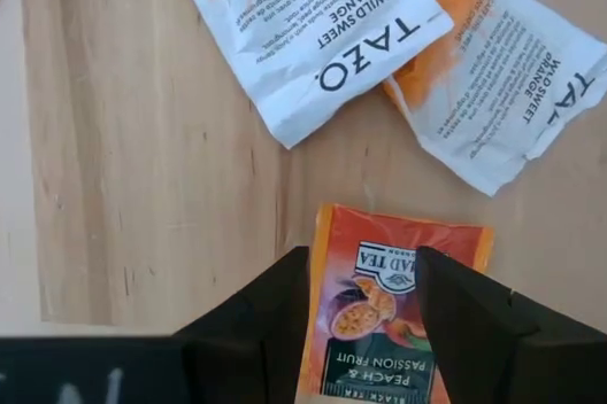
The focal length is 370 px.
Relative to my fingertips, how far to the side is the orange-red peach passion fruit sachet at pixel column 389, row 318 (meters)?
0.012 m right or so.
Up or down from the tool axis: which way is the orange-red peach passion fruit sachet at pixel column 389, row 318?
It's down in the gripper's frame.
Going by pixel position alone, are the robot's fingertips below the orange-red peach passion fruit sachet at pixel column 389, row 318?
No.
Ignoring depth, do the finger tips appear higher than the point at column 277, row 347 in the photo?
Yes.
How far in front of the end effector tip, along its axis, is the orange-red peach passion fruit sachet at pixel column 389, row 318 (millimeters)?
Around 21 mm to go.
